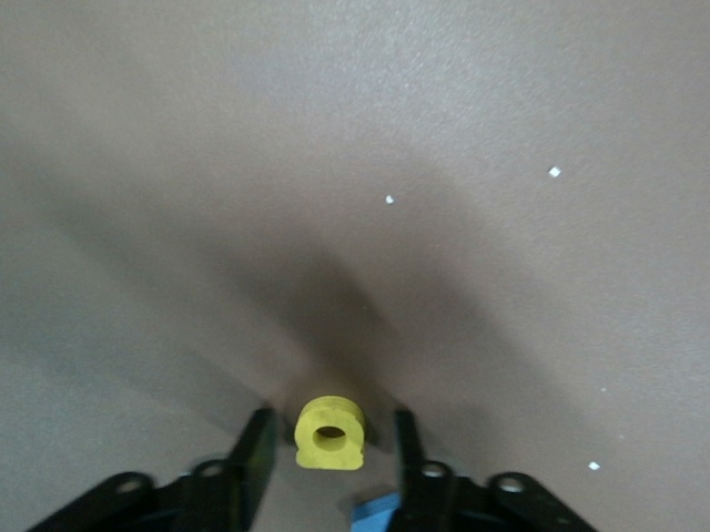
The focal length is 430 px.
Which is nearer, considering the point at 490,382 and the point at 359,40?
the point at 359,40

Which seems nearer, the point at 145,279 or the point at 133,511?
the point at 133,511

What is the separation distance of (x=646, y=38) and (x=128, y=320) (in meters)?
0.18

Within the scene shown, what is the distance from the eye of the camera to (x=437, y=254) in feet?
0.45

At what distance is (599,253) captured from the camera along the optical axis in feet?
0.44

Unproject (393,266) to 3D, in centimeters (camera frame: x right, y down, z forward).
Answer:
(1.1, -0.1, 13.9)

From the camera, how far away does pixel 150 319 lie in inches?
5.81

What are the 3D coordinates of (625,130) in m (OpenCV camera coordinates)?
(0.078, -0.041, 0.125)

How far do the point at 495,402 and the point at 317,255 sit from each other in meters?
0.08

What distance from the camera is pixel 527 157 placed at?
0.422 feet

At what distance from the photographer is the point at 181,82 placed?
0.13 meters

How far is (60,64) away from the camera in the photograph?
5.00 inches

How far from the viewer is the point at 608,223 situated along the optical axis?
132mm

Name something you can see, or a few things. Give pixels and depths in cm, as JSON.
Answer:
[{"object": "yellow rounded letter", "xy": [330, 433], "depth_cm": 15.7}]

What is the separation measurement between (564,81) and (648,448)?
130 mm

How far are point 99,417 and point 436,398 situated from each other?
12.4cm

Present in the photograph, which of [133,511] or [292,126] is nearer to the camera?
[133,511]

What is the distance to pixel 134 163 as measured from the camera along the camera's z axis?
0.439 feet
